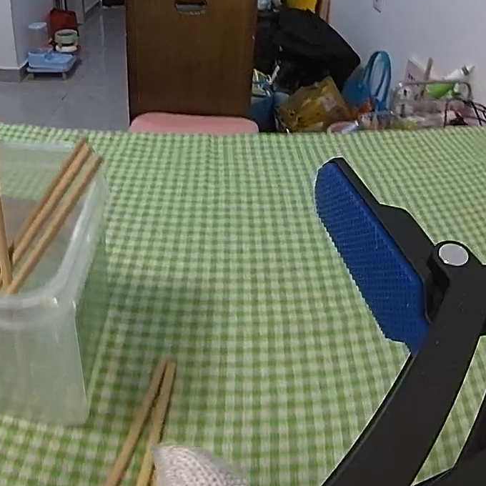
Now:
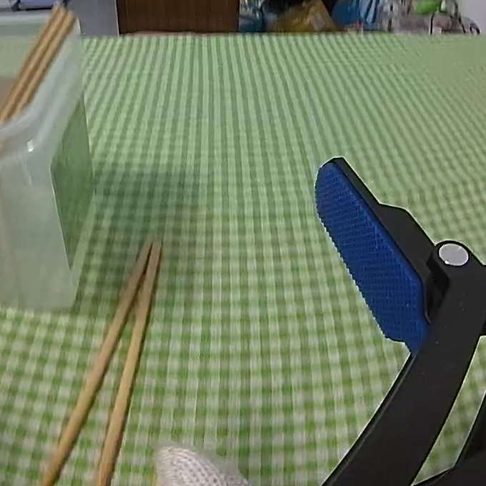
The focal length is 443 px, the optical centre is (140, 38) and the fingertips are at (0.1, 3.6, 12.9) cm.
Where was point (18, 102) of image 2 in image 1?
[39, 235]
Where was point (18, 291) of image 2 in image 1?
[31, 403]
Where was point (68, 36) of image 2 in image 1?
[93, 177]
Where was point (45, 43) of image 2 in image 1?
[68, 178]
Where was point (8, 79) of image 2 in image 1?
[27, 202]
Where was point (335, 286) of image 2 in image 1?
[345, 403]
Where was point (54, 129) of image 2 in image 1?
[76, 276]
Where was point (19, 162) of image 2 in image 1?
[42, 314]
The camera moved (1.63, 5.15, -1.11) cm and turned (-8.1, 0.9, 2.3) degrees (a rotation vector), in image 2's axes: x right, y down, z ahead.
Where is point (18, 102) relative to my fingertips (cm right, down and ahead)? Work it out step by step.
Same point in image 1: (39, 235)
Lens distortion: too large to triangulate
Depth ≈ 31.1 cm
Right of the camera ≈ -8.8 cm
Down from the camera ≈ 4.7 cm
Offset = (right, down, depth) − fingertips = (-8.8, 4.7, 31.1) − (0.1, 3.6, 12.9) = (-8.9, 1.1, 18.2) cm
Between the fingers? no
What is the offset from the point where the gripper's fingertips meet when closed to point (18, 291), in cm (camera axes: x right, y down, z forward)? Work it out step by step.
Same point in image 1: (31, 403)
Lens distortion: too large to triangulate
Depth ≈ 26.5 cm
Right of the camera ≈ -8.5 cm
Down from the camera ≈ 17.7 cm
Offset = (right, down, depth) − fingertips = (-8.5, 17.7, 26.5) − (0.1, 3.6, 12.9) = (-8.6, 14.1, 13.6) cm
Between the fingers? no
